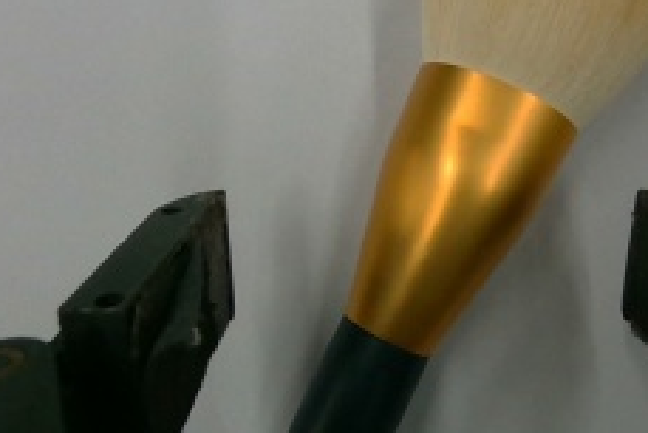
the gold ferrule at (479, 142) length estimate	52mm
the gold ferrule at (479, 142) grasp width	28mm
